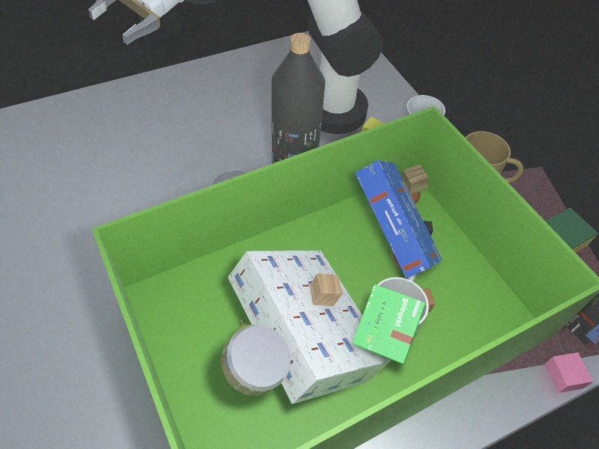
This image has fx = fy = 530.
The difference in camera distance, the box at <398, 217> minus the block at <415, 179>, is -16 centimeters.
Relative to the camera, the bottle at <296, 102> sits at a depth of 84 centimeters.
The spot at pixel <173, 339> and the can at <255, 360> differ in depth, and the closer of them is the can at <255, 360>.
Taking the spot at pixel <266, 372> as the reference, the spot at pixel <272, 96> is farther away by 20 centimeters.
